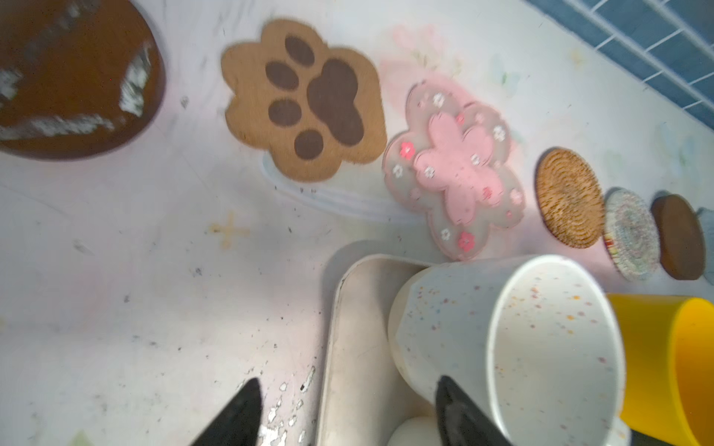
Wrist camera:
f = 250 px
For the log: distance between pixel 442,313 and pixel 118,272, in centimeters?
17.7 cm.
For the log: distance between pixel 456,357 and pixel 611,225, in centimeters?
33.7 cm.
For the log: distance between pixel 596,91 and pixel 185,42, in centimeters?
47.5 cm.
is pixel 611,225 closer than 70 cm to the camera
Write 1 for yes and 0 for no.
1
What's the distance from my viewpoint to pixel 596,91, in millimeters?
335 mm.
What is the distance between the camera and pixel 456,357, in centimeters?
10.5 cm.
